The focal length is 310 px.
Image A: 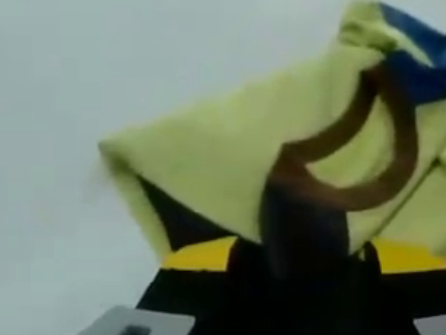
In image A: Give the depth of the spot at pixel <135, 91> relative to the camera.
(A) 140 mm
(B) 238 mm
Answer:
B
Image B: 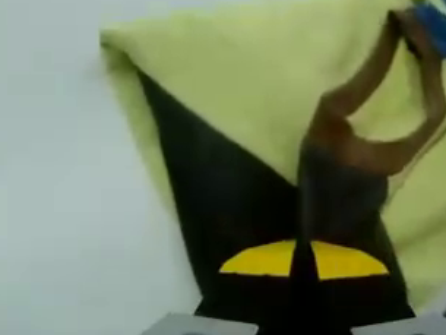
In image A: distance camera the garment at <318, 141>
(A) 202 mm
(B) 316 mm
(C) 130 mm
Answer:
A
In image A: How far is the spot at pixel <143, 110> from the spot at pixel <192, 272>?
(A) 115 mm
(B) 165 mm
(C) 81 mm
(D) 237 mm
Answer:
B
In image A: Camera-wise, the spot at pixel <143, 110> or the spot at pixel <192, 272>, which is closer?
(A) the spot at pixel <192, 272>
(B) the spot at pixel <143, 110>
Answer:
A
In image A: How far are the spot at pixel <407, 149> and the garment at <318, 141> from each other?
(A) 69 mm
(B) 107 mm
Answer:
A
